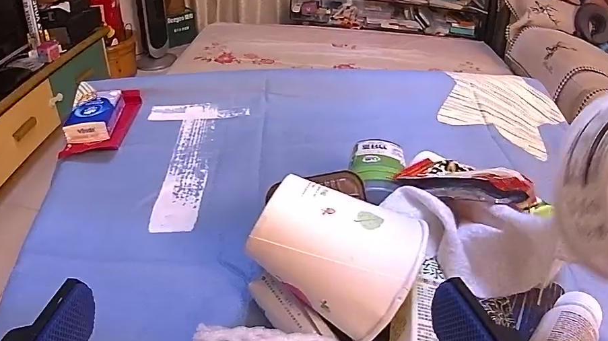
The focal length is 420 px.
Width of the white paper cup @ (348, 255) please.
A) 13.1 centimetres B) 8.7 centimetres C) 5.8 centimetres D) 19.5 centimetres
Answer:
B
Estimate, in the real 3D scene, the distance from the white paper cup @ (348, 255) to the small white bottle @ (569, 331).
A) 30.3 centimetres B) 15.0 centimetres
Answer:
B
